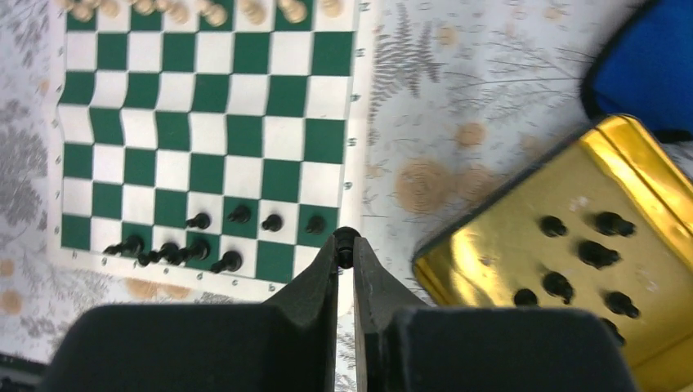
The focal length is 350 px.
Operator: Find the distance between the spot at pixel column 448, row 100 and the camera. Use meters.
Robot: 0.282 m
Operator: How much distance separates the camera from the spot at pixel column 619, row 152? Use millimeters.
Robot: 255 mm
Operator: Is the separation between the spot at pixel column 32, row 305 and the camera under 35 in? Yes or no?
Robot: yes
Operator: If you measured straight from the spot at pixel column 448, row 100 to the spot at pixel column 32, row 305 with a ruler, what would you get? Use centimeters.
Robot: 48.2 cm
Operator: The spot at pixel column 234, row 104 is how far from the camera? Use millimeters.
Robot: 317 mm
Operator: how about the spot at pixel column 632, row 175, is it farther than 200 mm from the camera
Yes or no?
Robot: yes
